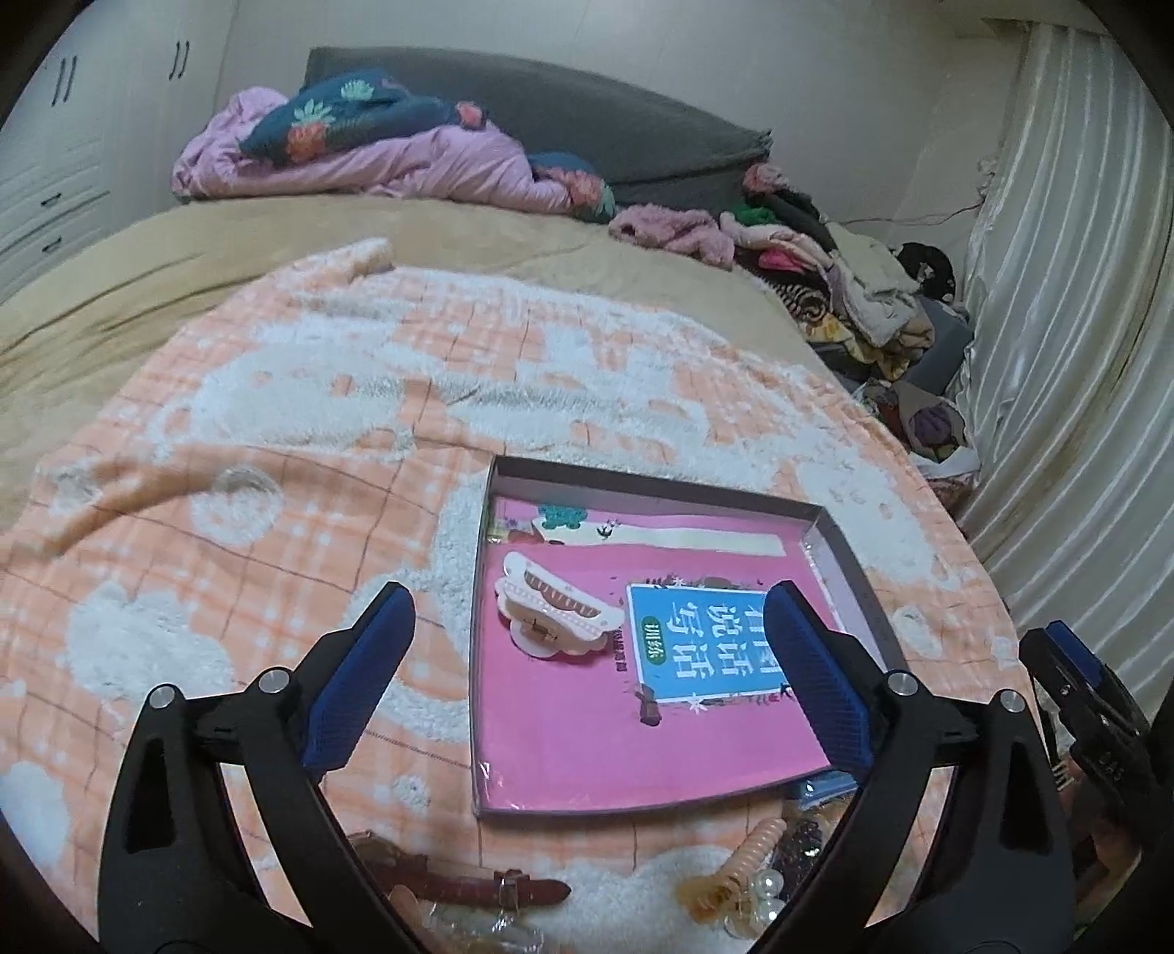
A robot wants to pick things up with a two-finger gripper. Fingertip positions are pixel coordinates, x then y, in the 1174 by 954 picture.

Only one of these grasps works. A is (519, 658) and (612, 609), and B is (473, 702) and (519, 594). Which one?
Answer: A

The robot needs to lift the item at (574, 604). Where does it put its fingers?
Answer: [[491, 573], [621, 636]]

